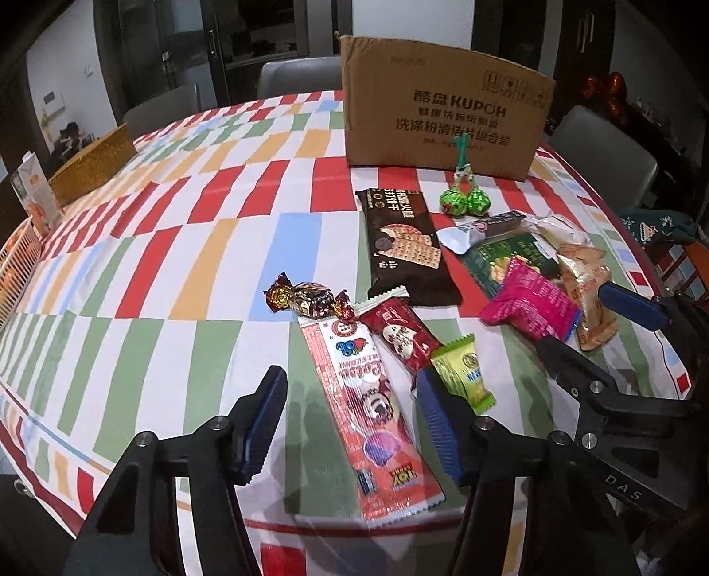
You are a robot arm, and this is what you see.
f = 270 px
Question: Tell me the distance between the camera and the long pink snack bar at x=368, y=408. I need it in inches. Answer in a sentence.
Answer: It's 5.0 inches away.

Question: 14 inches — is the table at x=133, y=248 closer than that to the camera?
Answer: yes

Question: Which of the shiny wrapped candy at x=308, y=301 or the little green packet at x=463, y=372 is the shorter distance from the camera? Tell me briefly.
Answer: Should be the little green packet.

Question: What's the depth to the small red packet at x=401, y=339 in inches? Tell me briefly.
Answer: 5.5 inches.

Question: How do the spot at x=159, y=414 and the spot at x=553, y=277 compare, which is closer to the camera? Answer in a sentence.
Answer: It's the spot at x=159, y=414.

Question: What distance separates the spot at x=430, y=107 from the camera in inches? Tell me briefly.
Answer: About 8.4 inches from the camera.

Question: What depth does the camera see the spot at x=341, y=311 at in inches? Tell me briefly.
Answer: Close to 6.3 inches.

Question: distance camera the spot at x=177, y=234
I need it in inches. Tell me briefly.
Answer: Roughly 8.8 inches.

